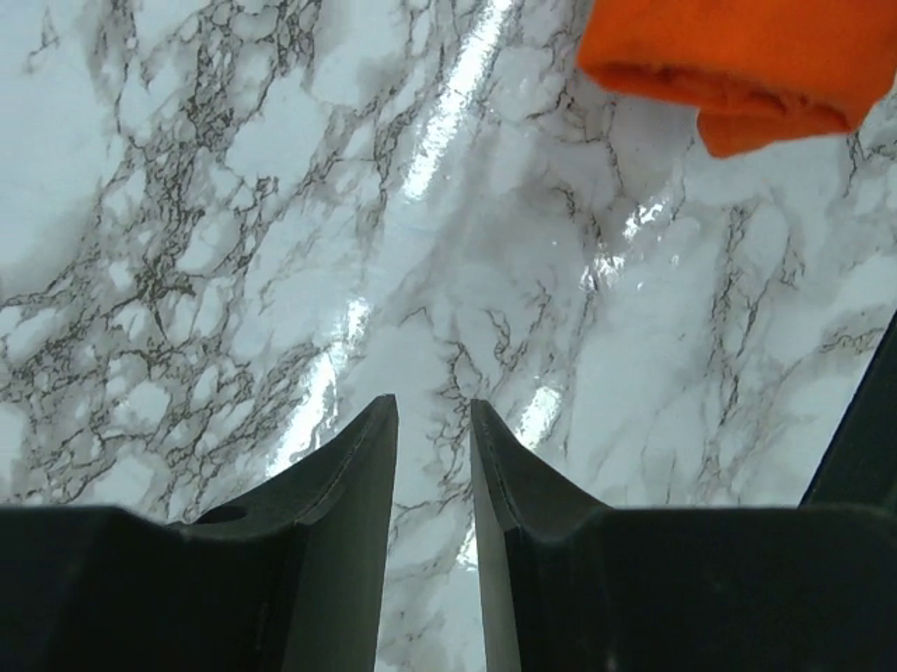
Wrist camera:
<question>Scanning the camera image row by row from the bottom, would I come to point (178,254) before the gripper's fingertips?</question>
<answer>no</answer>
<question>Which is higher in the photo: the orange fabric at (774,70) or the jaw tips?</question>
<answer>the orange fabric at (774,70)</answer>
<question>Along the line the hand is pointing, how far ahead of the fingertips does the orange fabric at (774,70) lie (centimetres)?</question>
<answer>about 9.6 centimetres</answer>
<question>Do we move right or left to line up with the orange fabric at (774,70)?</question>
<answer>right</answer>
